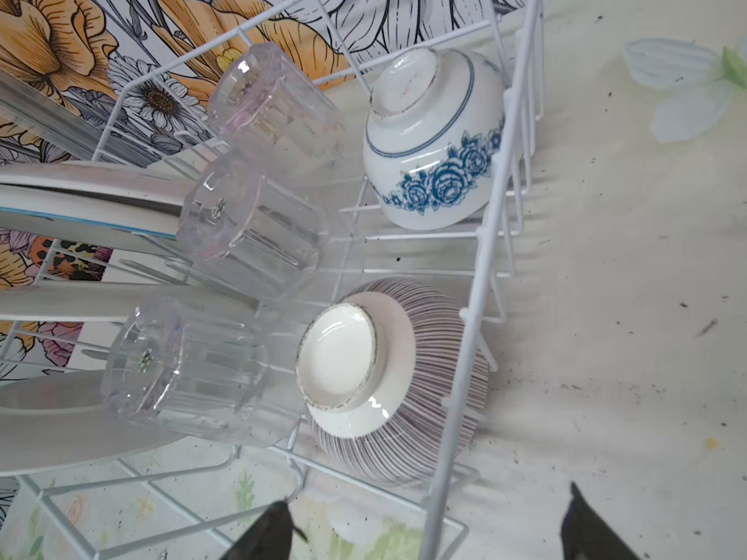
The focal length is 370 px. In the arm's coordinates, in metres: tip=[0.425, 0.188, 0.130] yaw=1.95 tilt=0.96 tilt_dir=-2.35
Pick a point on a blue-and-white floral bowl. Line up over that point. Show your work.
Blue-and-white floral bowl: pixel (438, 113)
Where the gripper would land: (443, 516)
Gap right in the picture ≈ -0.014 m
Gap up in the picture ≈ 0.182 m
Picture right, in the arm's axes = (cos(yaw), sin(yaw)) = (cos(1.95), sin(1.95)) = (-0.370, 0.929)
Picture up, in the arm's axes = (-sin(yaw), cos(yaw)) = (-0.929, -0.370)
Move = gap right × picture right + gap up × picture up = -0.014 × (-0.370, 0.929) + 0.182 × (-0.929, -0.370) = (-0.164, -0.080) m
Target = tip + move = (0.425, 0.188) + (-0.164, -0.080) = (0.261, 0.108) m
Distance to move = √((-0.164)² + (-0.080)²) = 0.182 m
Lined up already (within 0.02 m)? 0.182 ≥ 0.02, so no
